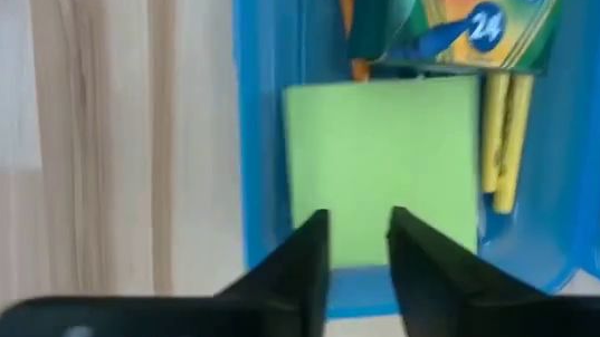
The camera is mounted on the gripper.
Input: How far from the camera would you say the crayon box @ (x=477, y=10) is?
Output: Roughly 10.9 cm from the viewpoint.
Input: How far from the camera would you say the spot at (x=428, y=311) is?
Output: Roughly 7.3 cm from the viewpoint.
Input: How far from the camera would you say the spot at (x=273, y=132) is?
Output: Roughly 15.7 cm from the viewpoint.
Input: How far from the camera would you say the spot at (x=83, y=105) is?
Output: Roughly 15.1 cm from the viewpoint.
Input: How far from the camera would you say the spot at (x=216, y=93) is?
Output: Roughly 15.4 cm from the viewpoint.
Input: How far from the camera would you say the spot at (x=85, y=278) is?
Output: Roughly 16.5 cm from the viewpoint.
